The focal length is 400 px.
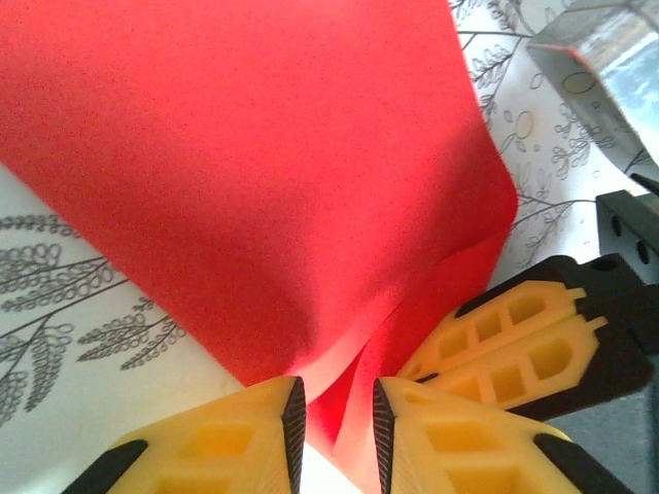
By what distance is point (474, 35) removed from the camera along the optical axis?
10.7 cm

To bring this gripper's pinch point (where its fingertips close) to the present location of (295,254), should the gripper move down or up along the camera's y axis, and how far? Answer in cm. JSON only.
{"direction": "up", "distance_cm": 3.3}

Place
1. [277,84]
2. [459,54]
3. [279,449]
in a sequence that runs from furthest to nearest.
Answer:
[459,54]
[277,84]
[279,449]

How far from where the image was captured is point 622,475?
0.278ft

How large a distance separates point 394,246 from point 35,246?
0.080 m

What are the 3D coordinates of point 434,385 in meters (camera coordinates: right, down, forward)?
(0.028, 0.038, 0.110)

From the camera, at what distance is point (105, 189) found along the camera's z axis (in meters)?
0.070

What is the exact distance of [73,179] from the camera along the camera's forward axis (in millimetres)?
67

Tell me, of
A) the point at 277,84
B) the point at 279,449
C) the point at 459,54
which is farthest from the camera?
the point at 459,54

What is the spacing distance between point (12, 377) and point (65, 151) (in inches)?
1.61

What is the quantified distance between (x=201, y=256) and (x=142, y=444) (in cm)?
3.6

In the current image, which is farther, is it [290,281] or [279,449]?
[290,281]

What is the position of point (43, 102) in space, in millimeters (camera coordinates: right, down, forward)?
(-45, -23, 62)

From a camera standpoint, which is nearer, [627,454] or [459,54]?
[627,454]

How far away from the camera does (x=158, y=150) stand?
73 millimetres

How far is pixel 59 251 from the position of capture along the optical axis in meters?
0.069

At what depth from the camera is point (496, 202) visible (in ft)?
0.416

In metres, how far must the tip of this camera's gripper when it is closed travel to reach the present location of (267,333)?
0.022

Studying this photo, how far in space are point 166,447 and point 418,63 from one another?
0.097m

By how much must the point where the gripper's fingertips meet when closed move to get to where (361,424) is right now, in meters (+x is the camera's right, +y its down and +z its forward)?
(0.007, 0.020, 0.028)

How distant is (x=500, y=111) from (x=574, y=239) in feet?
0.260

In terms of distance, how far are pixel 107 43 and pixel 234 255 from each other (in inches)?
1.73

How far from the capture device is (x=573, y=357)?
0.089 meters

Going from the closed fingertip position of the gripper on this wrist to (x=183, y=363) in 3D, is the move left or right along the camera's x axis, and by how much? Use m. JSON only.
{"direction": "left", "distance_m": 0.034}

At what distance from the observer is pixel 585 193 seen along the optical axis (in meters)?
0.163

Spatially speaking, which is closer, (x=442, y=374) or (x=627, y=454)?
(x=627, y=454)

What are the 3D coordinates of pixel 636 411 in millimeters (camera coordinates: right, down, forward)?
(58, 31, 76)
